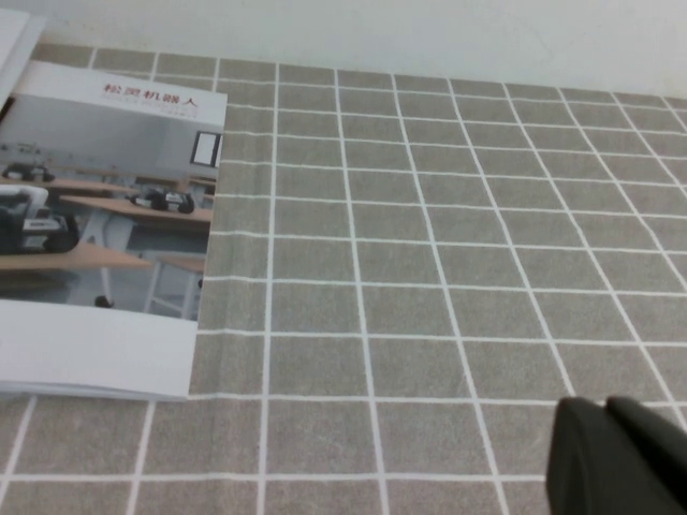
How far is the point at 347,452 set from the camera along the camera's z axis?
282 mm

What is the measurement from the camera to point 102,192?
0.38 metres

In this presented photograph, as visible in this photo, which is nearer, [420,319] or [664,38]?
[420,319]

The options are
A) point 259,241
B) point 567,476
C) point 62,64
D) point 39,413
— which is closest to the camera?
point 567,476

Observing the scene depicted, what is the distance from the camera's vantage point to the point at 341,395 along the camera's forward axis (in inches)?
11.95

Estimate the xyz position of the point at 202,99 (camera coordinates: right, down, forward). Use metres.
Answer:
(-0.104, -0.130, 0.491)

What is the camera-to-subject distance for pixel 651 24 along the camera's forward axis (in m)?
0.56

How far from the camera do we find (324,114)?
0.50m

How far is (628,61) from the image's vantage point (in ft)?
1.90

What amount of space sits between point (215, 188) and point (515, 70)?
311 mm

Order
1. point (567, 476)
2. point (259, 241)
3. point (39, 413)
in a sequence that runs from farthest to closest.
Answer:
1. point (259, 241)
2. point (39, 413)
3. point (567, 476)

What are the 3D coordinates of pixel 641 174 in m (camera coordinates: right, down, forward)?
(0.227, -0.074, 0.497)

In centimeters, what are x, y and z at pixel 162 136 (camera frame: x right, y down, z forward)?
(-12.1, -9.1, 44.3)

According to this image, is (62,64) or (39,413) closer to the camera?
(39,413)

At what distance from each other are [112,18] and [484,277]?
14.49 inches

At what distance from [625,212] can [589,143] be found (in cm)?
9.3

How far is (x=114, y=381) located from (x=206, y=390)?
0.132 feet

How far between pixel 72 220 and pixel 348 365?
0.17 meters

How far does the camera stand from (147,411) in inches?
11.14

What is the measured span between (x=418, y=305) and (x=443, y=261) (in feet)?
0.15

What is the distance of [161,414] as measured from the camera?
0.28m

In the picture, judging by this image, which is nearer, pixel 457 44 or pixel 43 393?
pixel 43 393

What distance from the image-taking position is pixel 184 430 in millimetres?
279
